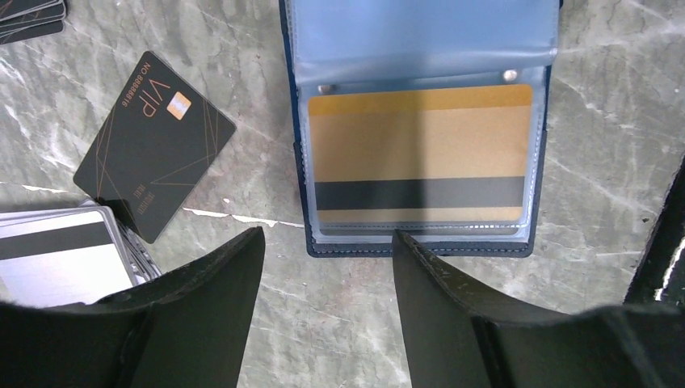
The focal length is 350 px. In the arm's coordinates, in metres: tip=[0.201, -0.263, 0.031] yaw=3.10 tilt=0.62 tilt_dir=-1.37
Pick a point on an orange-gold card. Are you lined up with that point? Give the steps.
Orange-gold card: pixel (419, 151)
Where the gripper would land, going straight down: (331, 229)
Offset right in the image ≈ 0.037 m
Offset up in the image ≈ 0.037 m
Image right, in the arm's axes = (cos(yaw), sin(yaw)) = (cos(3.10), sin(3.10)) = (-0.999, 0.042)
Image up, in the arm's axes = (-sin(yaw), cos(yaw)) = (-0.042, -0.999)
Move = offset right × image right + offset up × image up = 0.037 × (-0.999, 0.042) + 0.037 × (-0.042, -0.999) = (-0.039, -0.035) m
New position = tip + move = (0.201, -0.263) + (-0.039, -0.035) = (0.162, -0.298) m
Distance to move = √((-0.039)² + (-0.035)²) = 0.052 m
Lined up (within 0.02 m)? 0.052 ≥ 0.02, so no
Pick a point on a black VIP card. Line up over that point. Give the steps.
Black VIP card: pixel (165, 133)
Where the gripper would land, going straight down: (331, 229)
Offset right in the image ≈ -0.085 m
Offset up in the image ≈ 0.040 m
Image right, in the arm's axes = (cos(yaw), sin(yaw)) = (cos(3.10), sin(3.10)) = (-0.999, 0.042)
Image up, in the arm's axes = (-sin(yaw), cos(yaw)) = (-0.042, -0.999)
Move = offset right × image right + offset up × image up = -0.085 × (-0.999, 0.042) + 0.040 × (-0.042, -0.999) = (0.083, -0.044) m
New position = tip + move = (0.201, -0.263) + (0.083, -0.044) = (0.284, -0.307) m
Distance to move = √(0.083² + (-0.044)²) = 0.094 m
Lined up to begin with (within 0.02 m)? 0.094 ≥ 0.02, so no
